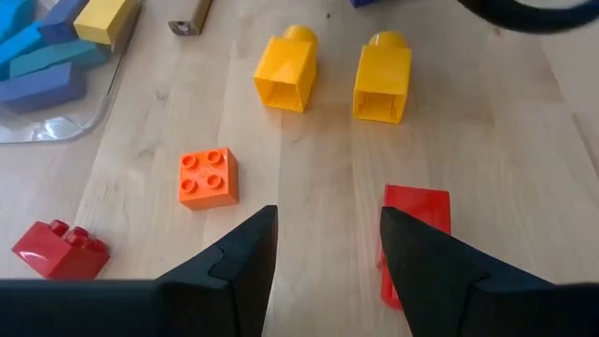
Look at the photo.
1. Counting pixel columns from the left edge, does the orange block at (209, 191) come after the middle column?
no
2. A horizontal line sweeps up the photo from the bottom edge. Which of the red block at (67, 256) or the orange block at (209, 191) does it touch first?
the red block
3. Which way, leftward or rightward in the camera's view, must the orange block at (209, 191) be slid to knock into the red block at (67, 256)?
leftward
